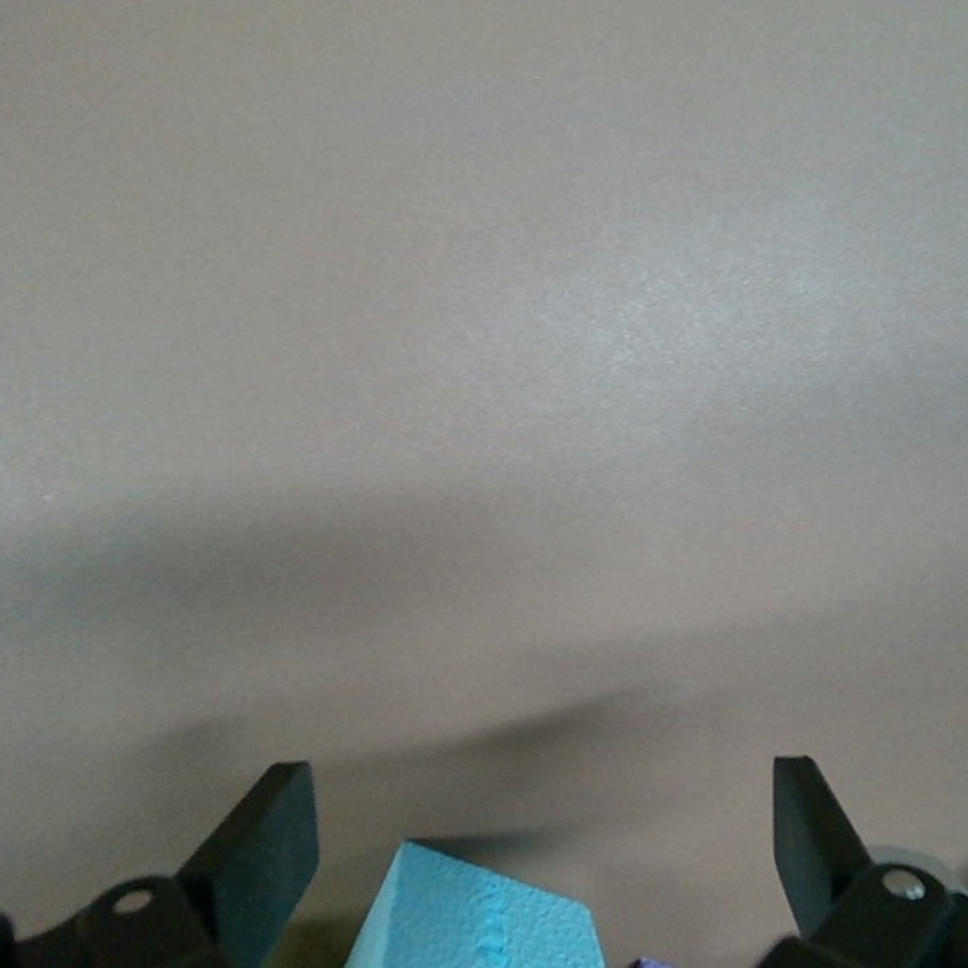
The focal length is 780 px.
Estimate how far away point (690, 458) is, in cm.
22.6
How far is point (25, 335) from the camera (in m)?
0.198
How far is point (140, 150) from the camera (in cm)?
19.9
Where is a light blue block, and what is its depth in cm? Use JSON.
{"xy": [446, 912], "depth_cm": 19.5}
